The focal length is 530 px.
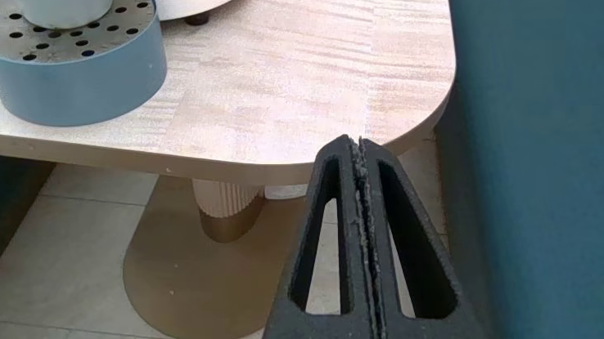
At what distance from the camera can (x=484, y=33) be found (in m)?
1.006

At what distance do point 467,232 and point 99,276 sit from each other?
750 millimetres

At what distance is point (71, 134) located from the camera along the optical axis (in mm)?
393

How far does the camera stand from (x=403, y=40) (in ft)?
1.611

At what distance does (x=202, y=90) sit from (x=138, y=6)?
8.1cm

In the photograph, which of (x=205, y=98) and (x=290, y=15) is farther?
(x=290, y=15)

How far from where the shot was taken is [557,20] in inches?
40.81

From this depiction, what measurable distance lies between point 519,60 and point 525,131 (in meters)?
0.194

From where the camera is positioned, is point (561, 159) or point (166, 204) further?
point (166, 204)

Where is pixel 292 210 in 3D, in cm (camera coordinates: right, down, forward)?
(-2.3, 9.6, 123.0)

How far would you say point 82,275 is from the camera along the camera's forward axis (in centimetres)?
110.0

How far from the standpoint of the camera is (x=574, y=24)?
3.368 feet

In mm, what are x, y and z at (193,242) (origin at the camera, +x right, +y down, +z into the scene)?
(-240, 161, 1159)

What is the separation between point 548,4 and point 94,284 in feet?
3.623

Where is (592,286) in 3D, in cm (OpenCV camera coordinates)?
(35.3, 14.3, 63.1)

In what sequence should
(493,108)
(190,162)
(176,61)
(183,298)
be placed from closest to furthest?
(190,162) < (176,61) < (493,108) < (183,298)

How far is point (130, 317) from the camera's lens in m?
1.042

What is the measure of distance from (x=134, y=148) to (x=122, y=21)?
0.309ft

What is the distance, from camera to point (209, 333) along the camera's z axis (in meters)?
1.018

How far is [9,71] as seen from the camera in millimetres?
355

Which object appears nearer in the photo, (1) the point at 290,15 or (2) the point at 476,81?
(1) the point at 290,15

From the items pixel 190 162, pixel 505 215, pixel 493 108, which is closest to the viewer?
pixel 190 162

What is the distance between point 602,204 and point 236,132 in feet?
1.842
